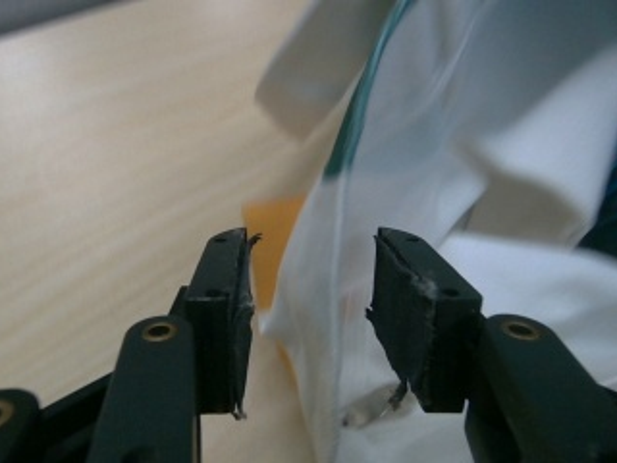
Question: At what distance from the camera does the spot at pixel (527, 373) appear? I need it in cm. Tell me briefly.
Answer: Roughly 6 centimeters.

Question: Is the spot at pixel (60, 24) nearer to the camera than the spot at pixel (438, 299), or the other way round? Tell me briefly.
Answer: The spot at pixel (438, 299) is closer to the camera.

Question: Roughly how far is the spot at pixel (112, 330) from the spot at pixel (224, 440) in the actual scene? I need it in cm. Tell me briefly.
Answer: About 6 centimeters apart.

Question: checking depth order, the spot at pixel (236, 91) or the spot at pixel (482, 332) nearer the camera? Tell me briefly.
Answer: The spot at pixel (482, 332) is closer.

Question: What's the range from the camera to the spot at pixel (224, 440)? I need it in cm. Tell me briefly.
Answer: 14 centimeters from the camera.

Question: What depth would a depth sensor at the camera report for the spot at pixel (112, 330)? I need it in cm. Tell me briefly.
Answer: Around 16 centimeters.

